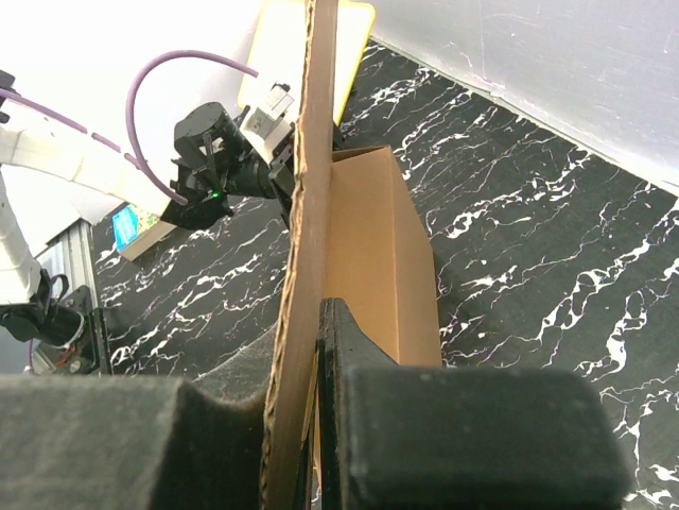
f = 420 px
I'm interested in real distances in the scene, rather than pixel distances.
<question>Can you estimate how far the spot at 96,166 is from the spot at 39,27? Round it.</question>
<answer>42 centimetres</answer>
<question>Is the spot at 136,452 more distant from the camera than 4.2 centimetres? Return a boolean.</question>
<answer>false</answer>
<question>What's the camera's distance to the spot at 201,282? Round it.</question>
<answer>65 centimetres</answer>
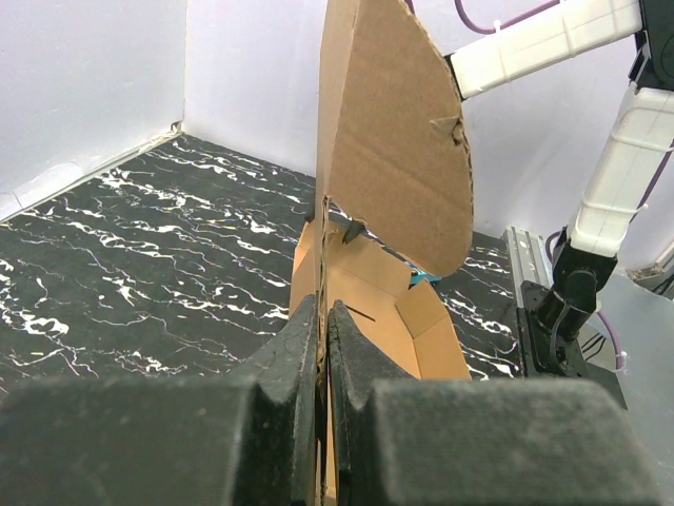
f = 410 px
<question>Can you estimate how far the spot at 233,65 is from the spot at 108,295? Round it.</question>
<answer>57 centimetres</answer>
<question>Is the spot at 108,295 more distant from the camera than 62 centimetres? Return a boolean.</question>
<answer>false</answer>
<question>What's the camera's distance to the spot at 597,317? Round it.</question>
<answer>66 centimetres</answer>
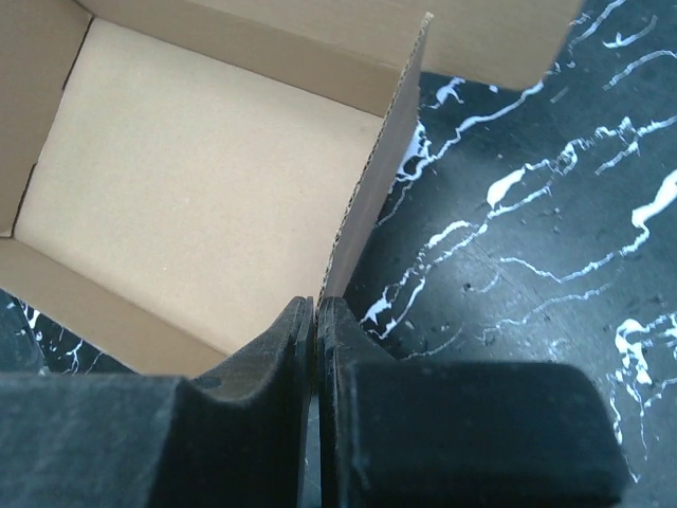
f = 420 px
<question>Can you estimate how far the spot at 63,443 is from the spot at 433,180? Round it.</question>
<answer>24 centimetres</answer>
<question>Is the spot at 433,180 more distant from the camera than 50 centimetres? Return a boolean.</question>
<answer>false</answer>
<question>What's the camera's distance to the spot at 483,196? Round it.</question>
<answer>24 centimetres</answer>
